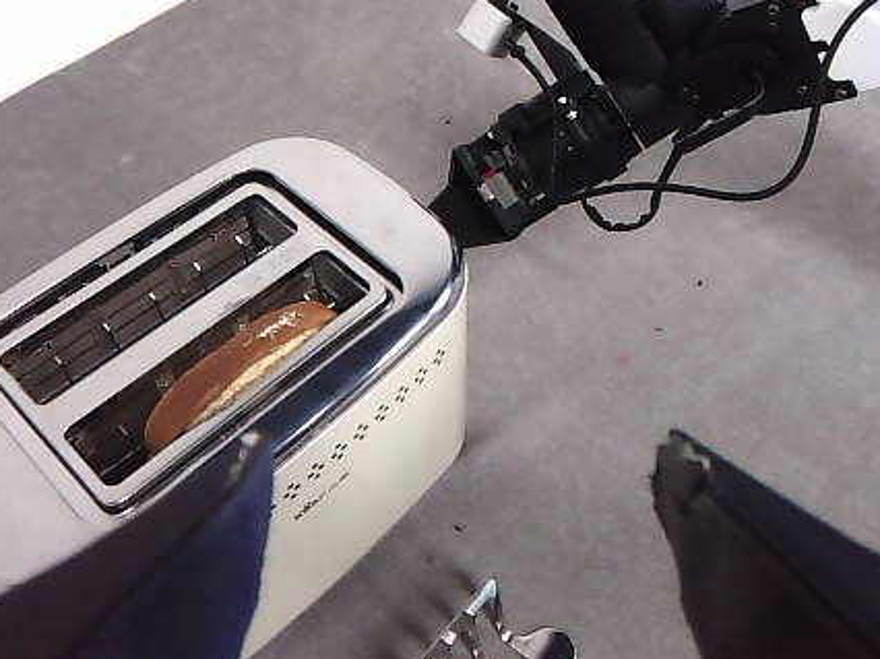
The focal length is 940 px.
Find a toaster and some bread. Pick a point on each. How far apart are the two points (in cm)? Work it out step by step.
Toaster: pixel (13, 420), depth: about 39.1 cm
Bread: pixel (230, 368), depth: about 40.7 cm
Offset in the image plane: about 8.8 cm
Depth offset = 40.7 - 39.1 = 1.6 cm
Distance = sqrt(offset in the image plane^2 + depth offset^2) = sqrt(8.8^2 + 1.6^2) = 8.9 cm
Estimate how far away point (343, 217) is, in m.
0.462
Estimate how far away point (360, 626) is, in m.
0.519
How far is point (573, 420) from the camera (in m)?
0.600
